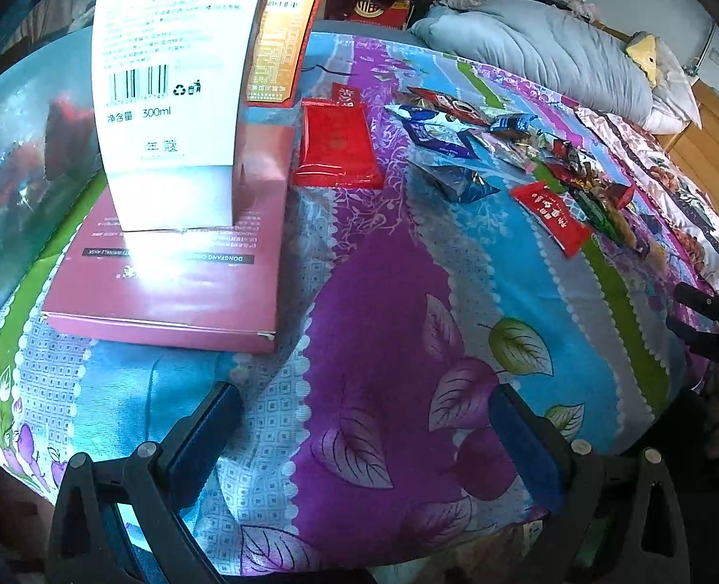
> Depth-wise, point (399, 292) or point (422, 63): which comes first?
point (399, 292)
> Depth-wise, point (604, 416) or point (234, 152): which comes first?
point (234, 152)
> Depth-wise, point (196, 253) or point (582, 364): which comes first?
point (196, 253)
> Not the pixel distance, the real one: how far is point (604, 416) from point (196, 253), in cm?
24.5
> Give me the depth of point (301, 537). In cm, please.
7.8
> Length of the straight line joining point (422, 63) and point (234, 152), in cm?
61.8
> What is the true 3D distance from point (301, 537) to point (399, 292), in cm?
11.2
